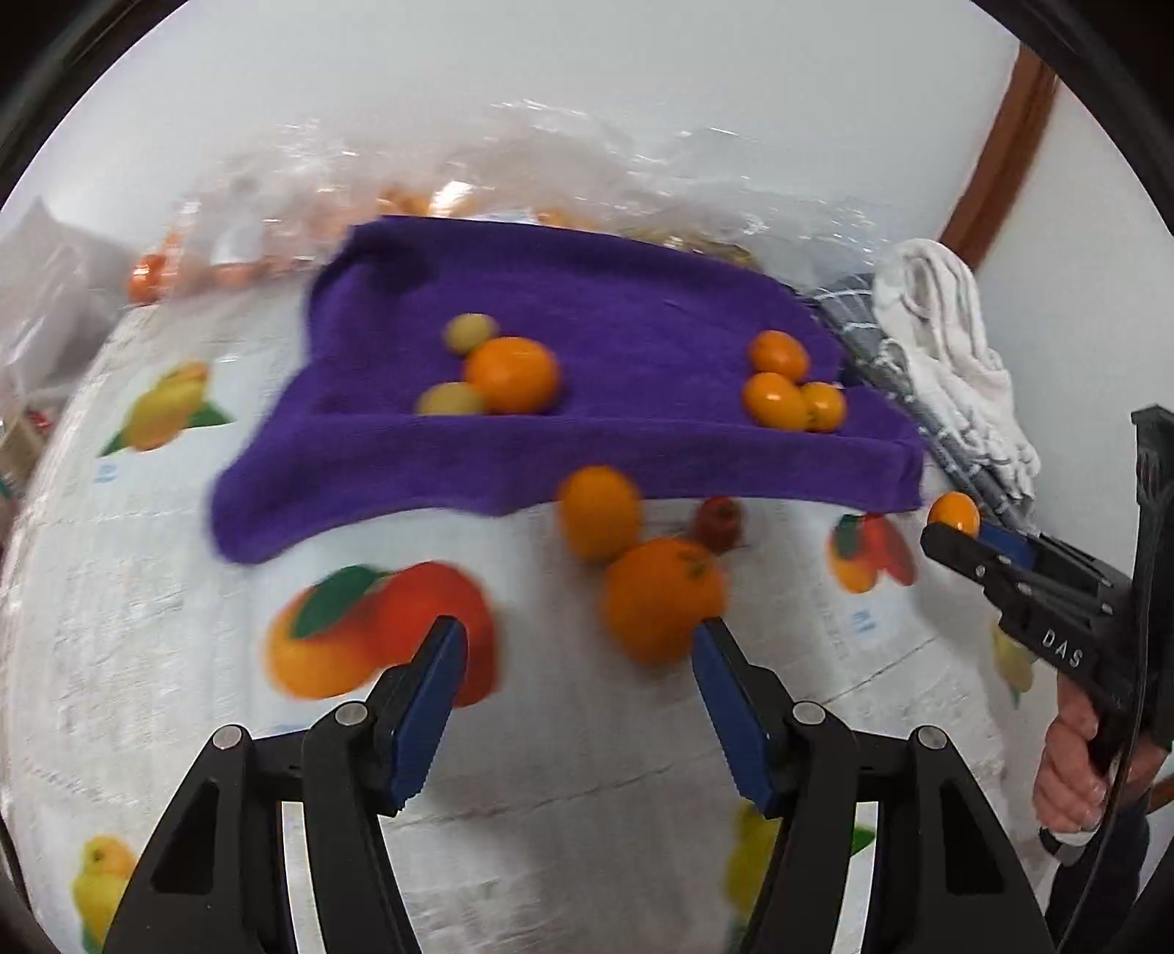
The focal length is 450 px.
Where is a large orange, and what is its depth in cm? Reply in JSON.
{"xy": [601, 514], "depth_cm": 15.5}
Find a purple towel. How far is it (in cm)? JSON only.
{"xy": [650, 329], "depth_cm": 28.0}
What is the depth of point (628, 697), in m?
0.14
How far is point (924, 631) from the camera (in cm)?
19.3
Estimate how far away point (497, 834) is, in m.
0.11
